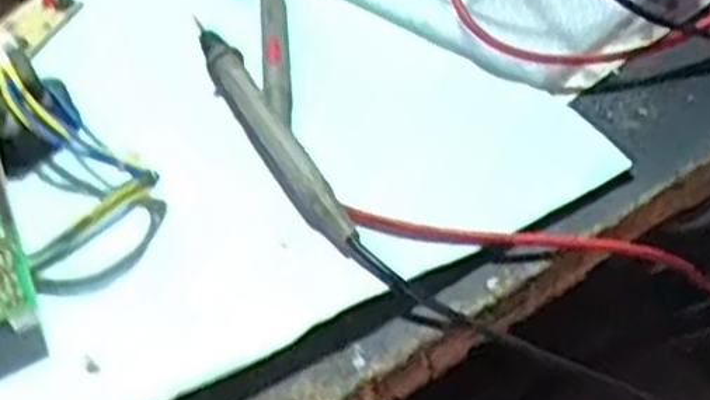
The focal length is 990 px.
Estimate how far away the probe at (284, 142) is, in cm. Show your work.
Edges: (199, 32), (349, 249)
Actual span ~ 8.9 cm
Apparent span = sqrt((349 - 199)**2 + (249 - 32)**2) = 264 px
Depth = focal length * actual span / apparent span = 990 * 8.9 / 264 = 33.4 cm
